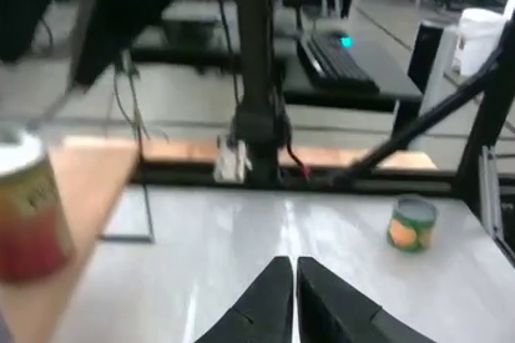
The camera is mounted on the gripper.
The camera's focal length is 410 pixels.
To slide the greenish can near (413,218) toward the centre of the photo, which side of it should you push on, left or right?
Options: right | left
right

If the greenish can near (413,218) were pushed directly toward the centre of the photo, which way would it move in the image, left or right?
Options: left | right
left

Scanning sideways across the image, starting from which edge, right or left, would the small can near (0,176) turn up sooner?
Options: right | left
left

